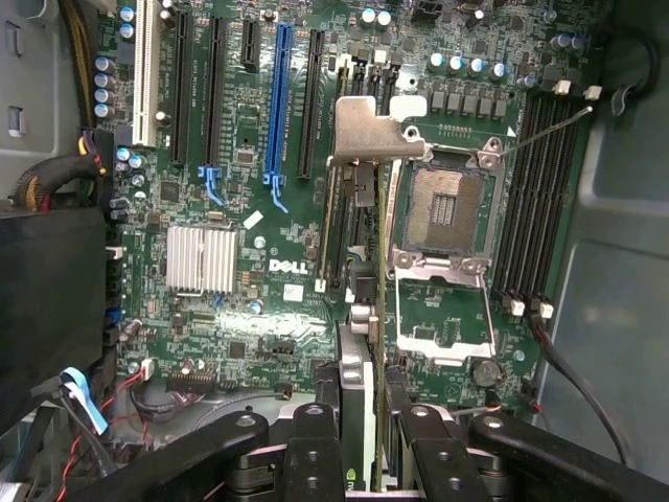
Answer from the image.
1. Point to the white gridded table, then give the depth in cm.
not in view
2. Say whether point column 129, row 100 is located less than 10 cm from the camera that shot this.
no
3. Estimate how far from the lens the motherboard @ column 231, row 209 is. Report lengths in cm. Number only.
27.4
